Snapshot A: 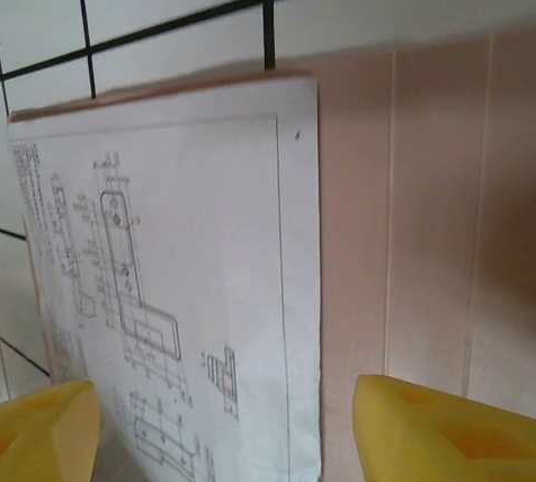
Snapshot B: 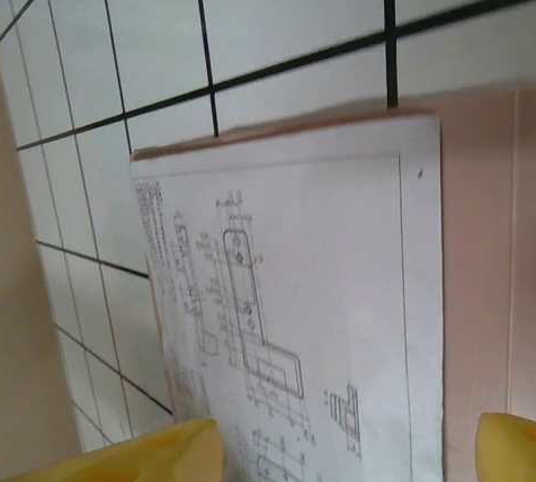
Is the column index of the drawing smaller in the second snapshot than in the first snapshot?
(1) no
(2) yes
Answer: 1
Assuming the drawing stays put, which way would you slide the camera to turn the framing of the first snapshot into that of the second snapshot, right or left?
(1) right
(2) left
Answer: 2
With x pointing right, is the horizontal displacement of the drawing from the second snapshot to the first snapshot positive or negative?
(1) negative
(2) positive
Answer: 1
